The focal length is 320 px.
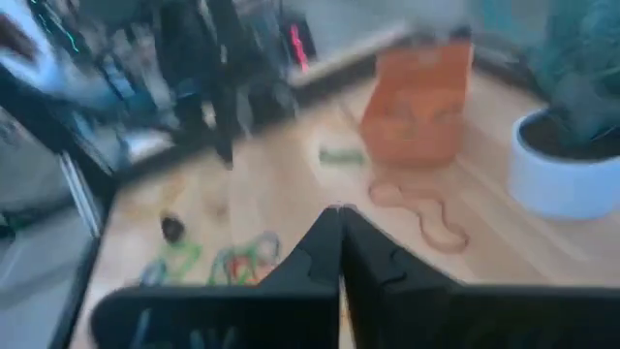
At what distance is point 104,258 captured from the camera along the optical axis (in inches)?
19.65

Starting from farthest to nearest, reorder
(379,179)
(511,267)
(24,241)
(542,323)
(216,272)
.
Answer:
(24,241) > (379,179) > (216,272) > (511,267) > (542,323)

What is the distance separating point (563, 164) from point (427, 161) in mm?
152

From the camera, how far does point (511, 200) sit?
1.136ft

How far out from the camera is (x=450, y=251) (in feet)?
1.069

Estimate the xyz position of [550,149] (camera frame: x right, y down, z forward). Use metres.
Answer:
(0.232, -0.022, 0.298)

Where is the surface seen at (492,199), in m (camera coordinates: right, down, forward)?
(0.209, 0.030, 0.355)

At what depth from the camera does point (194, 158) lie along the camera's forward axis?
640mm

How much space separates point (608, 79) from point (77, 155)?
2.381 feet

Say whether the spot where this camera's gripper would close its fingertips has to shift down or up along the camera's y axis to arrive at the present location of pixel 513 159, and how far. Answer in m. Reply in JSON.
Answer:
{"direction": "up", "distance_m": 0.032}

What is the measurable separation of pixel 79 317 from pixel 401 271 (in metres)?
0.520

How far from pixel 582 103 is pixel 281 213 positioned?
0.342 m

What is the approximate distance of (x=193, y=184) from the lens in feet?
1.878

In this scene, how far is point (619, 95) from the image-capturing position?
224mm

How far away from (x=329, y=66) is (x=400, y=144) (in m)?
0.409

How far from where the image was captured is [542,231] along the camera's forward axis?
31.0cm

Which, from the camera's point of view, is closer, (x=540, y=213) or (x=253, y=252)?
(x=540, y=213)

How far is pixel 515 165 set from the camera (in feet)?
1.052

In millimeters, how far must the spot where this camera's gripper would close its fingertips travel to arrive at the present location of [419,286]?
53

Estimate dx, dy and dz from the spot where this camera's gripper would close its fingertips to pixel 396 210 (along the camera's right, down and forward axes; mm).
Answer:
(97, 28, 276)

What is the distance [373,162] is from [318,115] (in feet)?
0.615

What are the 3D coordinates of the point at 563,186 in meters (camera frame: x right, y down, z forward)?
(0.242, 0.013, 0.296)

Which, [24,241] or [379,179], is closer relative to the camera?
[379,179]

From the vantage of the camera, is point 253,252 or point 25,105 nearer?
point 253,252

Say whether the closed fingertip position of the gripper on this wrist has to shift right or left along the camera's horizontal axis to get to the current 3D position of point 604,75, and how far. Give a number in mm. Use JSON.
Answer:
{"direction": "right", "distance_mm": 200}

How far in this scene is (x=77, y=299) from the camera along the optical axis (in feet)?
1.463

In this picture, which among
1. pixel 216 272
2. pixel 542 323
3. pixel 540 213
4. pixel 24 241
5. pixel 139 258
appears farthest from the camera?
pixel 24 241
